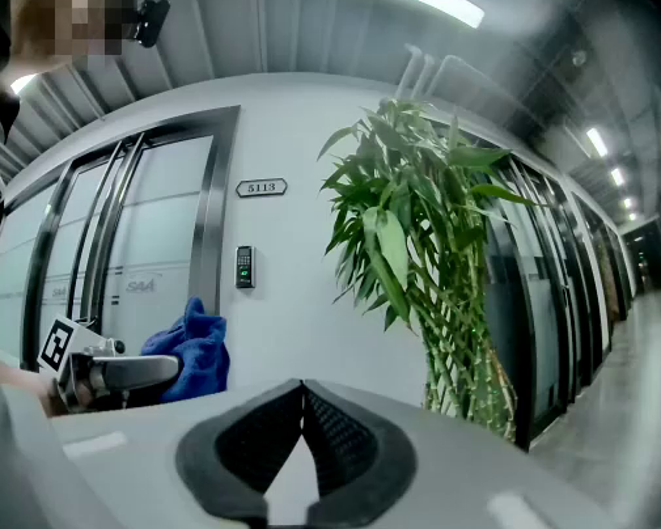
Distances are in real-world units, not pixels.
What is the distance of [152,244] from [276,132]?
101.0 cm

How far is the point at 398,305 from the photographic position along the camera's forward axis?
0.381 metres

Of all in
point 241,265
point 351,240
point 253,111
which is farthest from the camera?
point 253,111

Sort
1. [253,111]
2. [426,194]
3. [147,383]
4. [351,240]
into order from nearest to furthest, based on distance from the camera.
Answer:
1. [147,383]
2. [426,194]
3. [351,240]
4. [253,111]

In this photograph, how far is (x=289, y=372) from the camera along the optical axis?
0.711m

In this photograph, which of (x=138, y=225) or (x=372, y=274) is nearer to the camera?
(x=372, y=274)

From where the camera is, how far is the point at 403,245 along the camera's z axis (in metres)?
0.333

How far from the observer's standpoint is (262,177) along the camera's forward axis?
991mm

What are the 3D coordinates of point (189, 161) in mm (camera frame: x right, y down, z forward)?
(-896, -698, 1027)

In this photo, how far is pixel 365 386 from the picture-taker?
739 mm

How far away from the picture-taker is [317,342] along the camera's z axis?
76.9 centimetres

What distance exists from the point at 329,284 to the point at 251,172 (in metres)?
0.751

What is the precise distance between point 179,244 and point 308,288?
713 millimetres

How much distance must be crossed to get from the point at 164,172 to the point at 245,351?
1.261m

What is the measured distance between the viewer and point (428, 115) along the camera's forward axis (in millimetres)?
1526

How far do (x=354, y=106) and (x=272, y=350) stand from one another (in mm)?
1763

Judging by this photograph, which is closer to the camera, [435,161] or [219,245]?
[435,161]

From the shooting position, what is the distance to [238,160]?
3.320ft

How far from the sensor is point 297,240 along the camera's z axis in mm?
901

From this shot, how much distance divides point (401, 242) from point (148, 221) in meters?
1.297

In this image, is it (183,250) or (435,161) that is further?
(183,250)

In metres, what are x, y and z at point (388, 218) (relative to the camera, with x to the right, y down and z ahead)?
(0.113, -0.091, 0.381)

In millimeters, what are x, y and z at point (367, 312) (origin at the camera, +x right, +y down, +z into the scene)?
(163, 207, 845)
